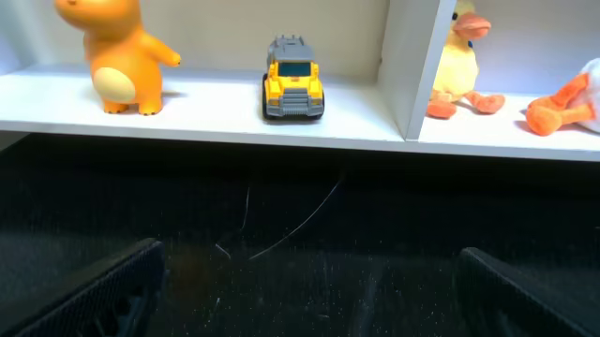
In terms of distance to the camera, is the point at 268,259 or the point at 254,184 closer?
the point at 268,259

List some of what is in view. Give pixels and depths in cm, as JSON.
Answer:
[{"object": "black mat", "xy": [300, 225], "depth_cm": 31.7}, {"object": "white divider", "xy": [412, 65], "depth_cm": 28.3}]

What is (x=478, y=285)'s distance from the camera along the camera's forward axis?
0.08 metres

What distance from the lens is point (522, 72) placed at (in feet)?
1.25

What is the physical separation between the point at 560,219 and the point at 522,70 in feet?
0.61

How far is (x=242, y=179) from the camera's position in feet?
1.25

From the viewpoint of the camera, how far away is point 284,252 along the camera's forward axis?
0.29 meters

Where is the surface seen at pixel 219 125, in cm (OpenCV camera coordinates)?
(-7.4, -4.4, 30.8)

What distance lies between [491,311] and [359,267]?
0.20 m

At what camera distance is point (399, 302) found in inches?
9.63

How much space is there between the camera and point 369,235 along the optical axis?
0.31m

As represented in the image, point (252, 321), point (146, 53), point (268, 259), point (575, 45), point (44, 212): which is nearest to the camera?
point (252, 321)

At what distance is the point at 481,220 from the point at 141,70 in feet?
1.27

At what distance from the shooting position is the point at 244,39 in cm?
42.8

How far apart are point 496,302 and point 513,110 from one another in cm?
35.5

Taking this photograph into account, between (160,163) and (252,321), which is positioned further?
(160,163)

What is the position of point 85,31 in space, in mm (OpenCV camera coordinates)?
(-188, -125, 273)

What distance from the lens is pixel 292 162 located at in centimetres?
41.6
